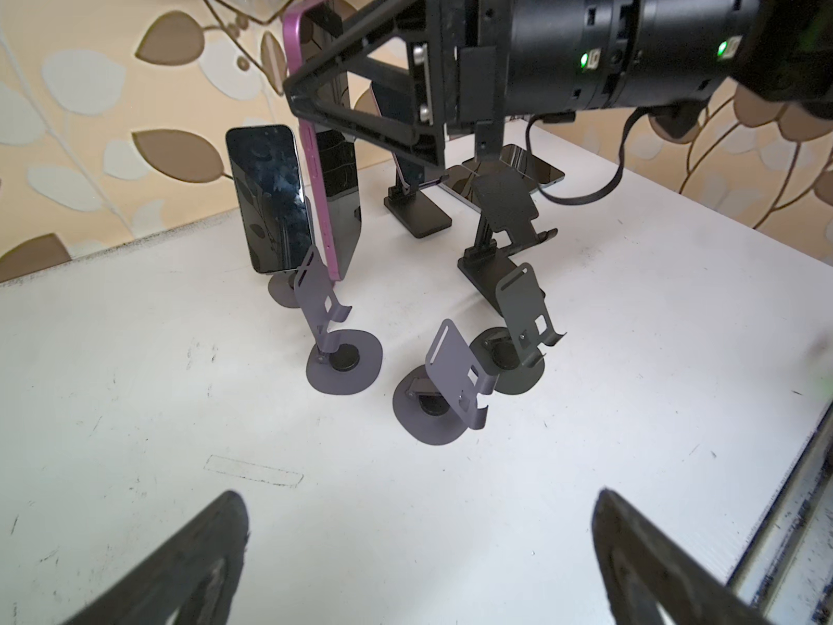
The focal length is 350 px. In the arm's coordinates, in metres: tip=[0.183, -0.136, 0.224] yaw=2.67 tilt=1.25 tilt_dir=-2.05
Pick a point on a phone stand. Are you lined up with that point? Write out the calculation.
Phone stand: pixel (344, 359)
Going straight down, the gripper lands at: (409, 619)
Gap right in the image ≈ -0.075 m
Gap up in the image ≈ 0.207 m
Image right, in the arm's axes = (cos(yaw), sin(yaw)) = (cos(2.67), sin(2.67)) = (-0.891, 0.454)
Image up, in the arm's axes = (-sin(yaw), cos(yaw)) = (-0.454, -0.891)
Move = gap right × image right + gap up × image up = -0.075 × (-0.891, 0.454) + 0.207 × (-0.454, -0.891) = (-0.027, -0.218) m
New position = tip + move = (0.183, -0.136) + (-0.027, -0.218) = (0.156, -0.354) m
Length of the move = √((-0.027)² + (-0.218)²) = 0.220 m
Lined up (within 0.02 m)? 0.220 ≥ 0.02, so no
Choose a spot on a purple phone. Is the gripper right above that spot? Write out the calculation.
Purple phone: pixel (330, 157)
Going straight down, the gripper lands at: (409, 619)
Gap right in the image ≈ -0.053 m
Gap up in the image ≈ 0.176 m
Image right, in the arm's axes = (cos(yaw), sin(yaw)) = (cos(2.67), sin(2.67)) = (-0.891, 0.454)
Image up, in the arm's axes = (-sin(yaw), cos(yaw)) = (-0.454, -0.891)
Move = gap right × image right + gap up × image up = -0.053 × (-0.891, 0.454) + 0.176 × (-0.454, -0.891) = (-0.033, -0.181) m
New position = tip + move = (0.183, -0.136) + (-0.033, -0.181) = (0.150, -0.317) m
Length of the move = √((-0.033)² + (-0.181)²) = 0.184 m
Lined up (within 0.02 m)? 0.184 ≥ 0.02, so no
